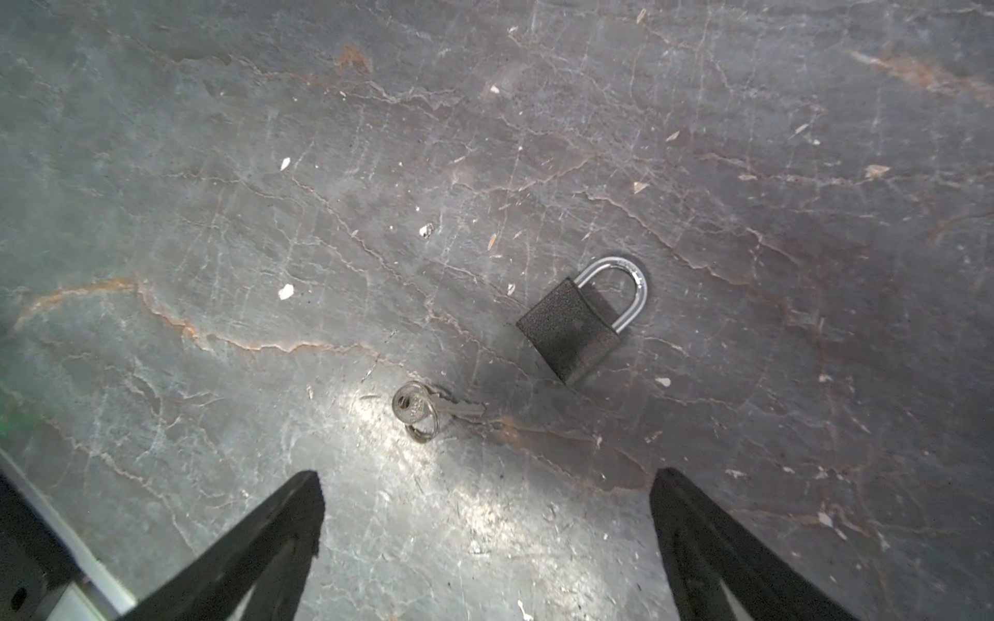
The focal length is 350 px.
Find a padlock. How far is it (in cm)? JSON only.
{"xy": [571, 335], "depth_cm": 13.5}
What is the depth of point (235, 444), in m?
0.163
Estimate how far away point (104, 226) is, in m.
0.183
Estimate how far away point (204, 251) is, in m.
0.174
